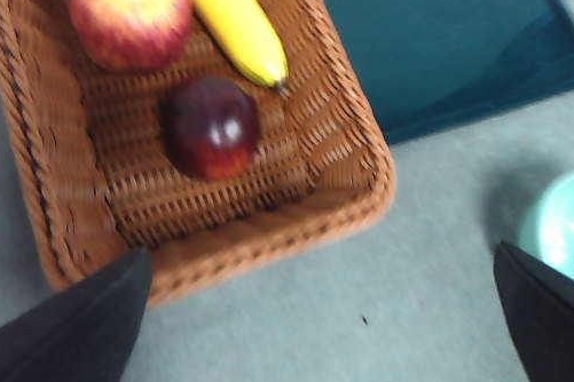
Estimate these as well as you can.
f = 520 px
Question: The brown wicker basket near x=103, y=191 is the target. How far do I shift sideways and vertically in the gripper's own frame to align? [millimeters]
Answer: 133 mm to the left / 70 mm down.

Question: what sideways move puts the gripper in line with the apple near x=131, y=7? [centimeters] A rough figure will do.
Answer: 11 cm to the left.

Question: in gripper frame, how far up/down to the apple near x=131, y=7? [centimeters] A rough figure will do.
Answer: 4 cm up.

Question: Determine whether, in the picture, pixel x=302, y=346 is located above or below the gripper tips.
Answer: Below.

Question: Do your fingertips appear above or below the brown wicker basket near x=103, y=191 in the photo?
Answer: Below.

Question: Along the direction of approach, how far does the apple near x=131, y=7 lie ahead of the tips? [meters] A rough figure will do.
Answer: 0.20 m.

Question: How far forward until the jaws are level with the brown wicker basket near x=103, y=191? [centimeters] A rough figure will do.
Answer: 18 cm.

